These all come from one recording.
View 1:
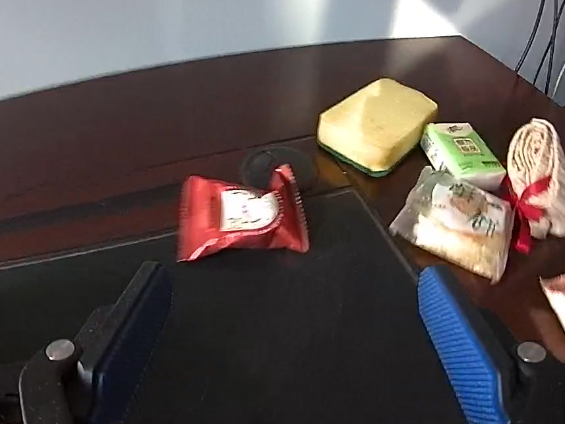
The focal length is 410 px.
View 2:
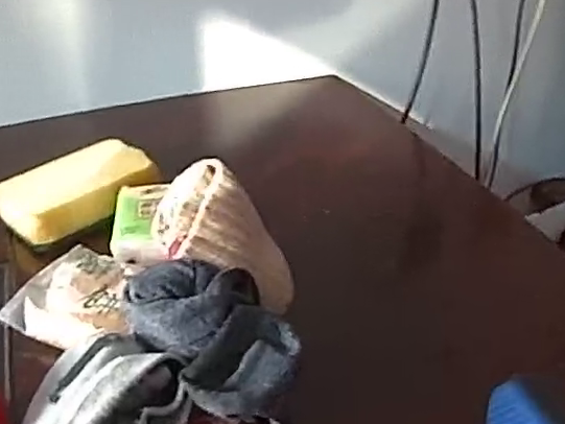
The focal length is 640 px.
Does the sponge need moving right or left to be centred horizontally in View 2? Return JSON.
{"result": "right"}
